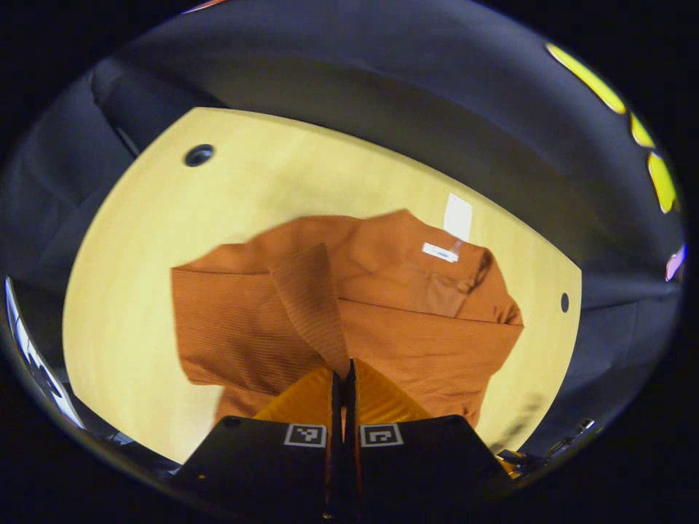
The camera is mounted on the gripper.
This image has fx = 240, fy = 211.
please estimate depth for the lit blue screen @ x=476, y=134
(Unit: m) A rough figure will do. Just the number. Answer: No lit blue screen visible
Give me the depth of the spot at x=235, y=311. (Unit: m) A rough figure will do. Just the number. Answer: 0.25
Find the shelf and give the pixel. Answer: Not in this picture
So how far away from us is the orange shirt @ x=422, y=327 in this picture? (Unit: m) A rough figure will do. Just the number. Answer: 0.28
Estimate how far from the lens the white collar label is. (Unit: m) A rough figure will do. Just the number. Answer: 0.31
